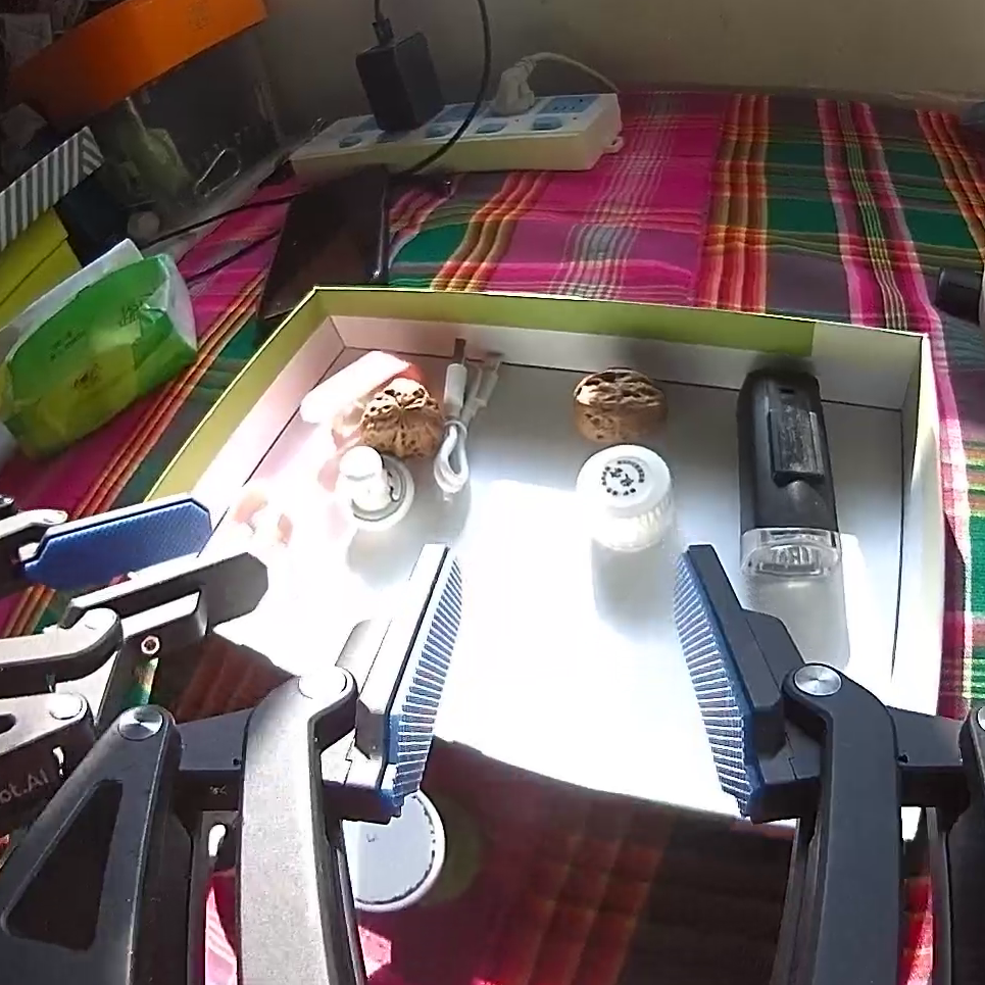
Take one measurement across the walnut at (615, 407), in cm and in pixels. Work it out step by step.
Physical size ≈ 2.9 cm
Edges: (574, 407), (666, 407)
Size in the image = 666 − 574 = 92 px
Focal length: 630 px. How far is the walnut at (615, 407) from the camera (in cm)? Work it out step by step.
Distance from the camera = focal length × physical size / size in the image = 630 × 2.9 / 92 = 19.9 cm
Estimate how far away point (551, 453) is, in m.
0.215
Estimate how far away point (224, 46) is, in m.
0.463
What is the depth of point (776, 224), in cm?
29.7
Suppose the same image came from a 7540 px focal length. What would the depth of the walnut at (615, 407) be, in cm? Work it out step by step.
Distance from the camera = focal length × physical size / size in the image = 7540 × 2.9 / 92 = 237.7 cm
